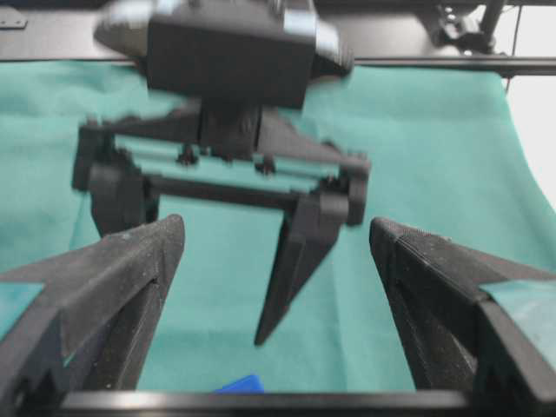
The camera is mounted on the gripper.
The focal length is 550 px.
Pick the nearer of point (261, 230) and point (67, 54). Point (261, 230) is nearer.
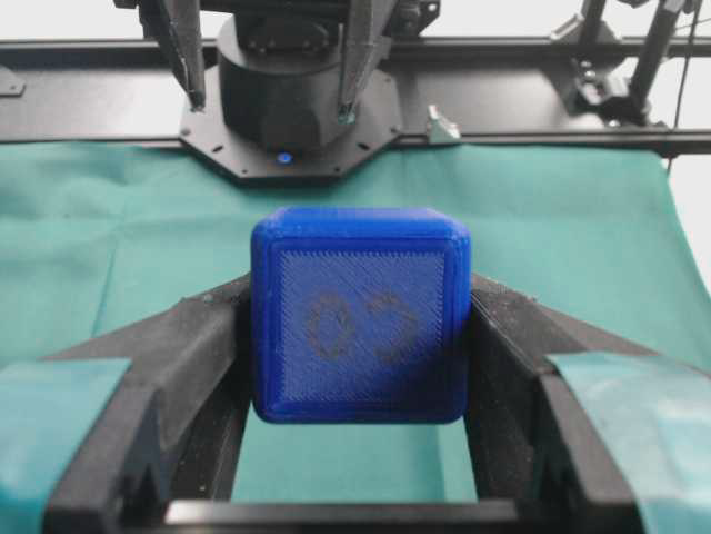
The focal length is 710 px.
Pick the nearer of point (496, 439) and point (106, 268). Point (496, 439) is nearer.
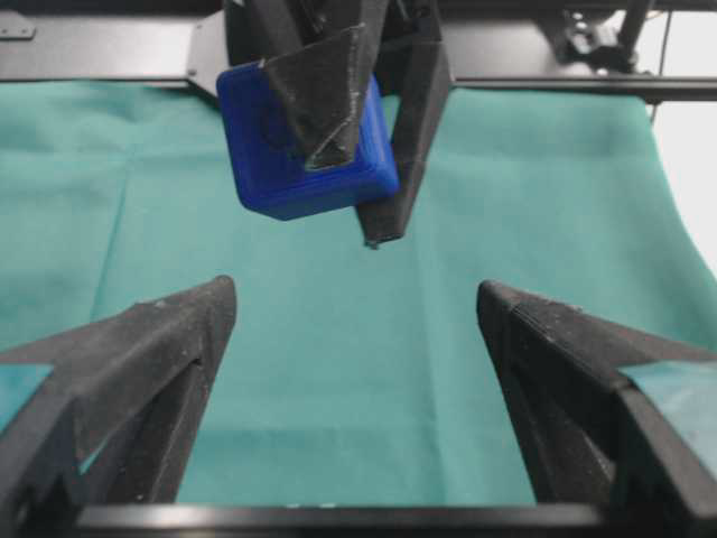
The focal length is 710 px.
Pick the nearer of point (521, 266) and point (529, 363). Point (529, 363) is nearer.
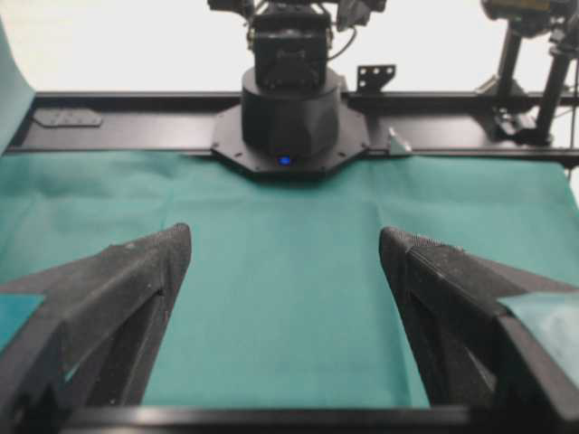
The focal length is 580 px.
Pick the nearer of point (68, 143) and point (291, 316). Point (291, 316) is nearer.
